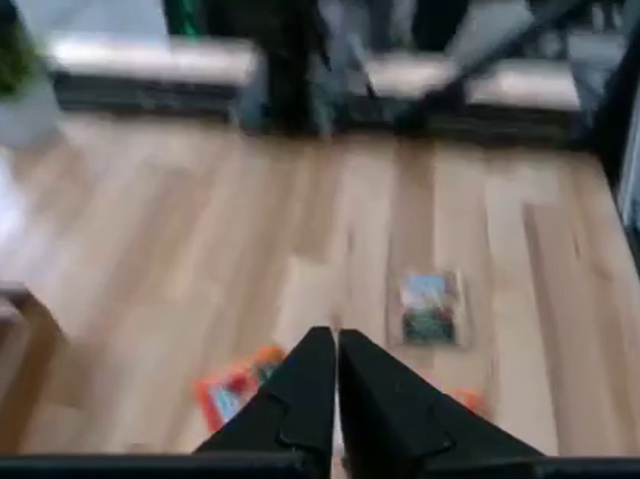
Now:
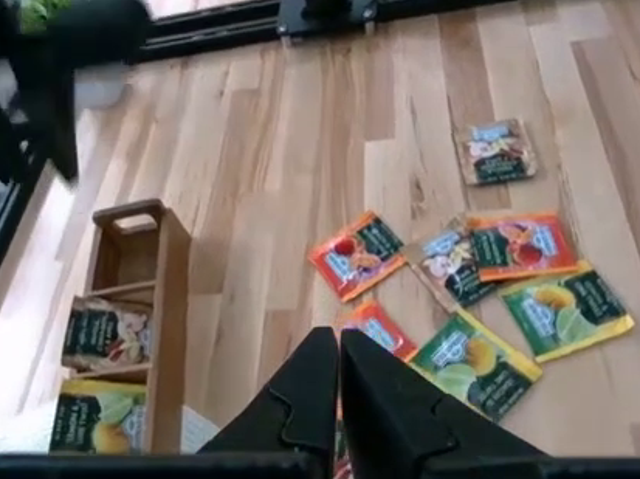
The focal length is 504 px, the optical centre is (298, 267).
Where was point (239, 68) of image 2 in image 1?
[179, 143]
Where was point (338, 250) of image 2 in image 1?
[229, 385]
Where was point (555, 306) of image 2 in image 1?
out of view
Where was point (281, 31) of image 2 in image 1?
[233, 118]
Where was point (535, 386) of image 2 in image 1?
out of view
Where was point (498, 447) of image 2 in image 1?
on the gripper
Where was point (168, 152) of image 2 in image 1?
[73, 219]
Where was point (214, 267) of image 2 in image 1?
[78, 381]
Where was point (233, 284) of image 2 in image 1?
[93, 408]
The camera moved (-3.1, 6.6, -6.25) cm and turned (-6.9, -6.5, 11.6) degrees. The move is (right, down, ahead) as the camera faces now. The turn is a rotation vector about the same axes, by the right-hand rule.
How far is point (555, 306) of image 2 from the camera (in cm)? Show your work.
In image 1: out of view, so can't triangulate
Depth by eye ≈ 38.7 cm
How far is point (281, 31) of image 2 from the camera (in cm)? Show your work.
In image 1: (233, 118)
Lens distortion: small
Corrected for the turn = (233, 118) rotated by (6.9, 6.5, -11.6) degrees = (253, 63)
Disparity in y = 63 − 31 = 32 px
Pixels from centre = 63 − 267 = -204 px
Depth = (focal length × move down − pixels from centre × move ahead) / disparity = (504 × 6.6 − (-204) × (-6.25)) / 32 = (3326.4 − 1275) / 32 = 2051.4 / 32 = 64.1 cm
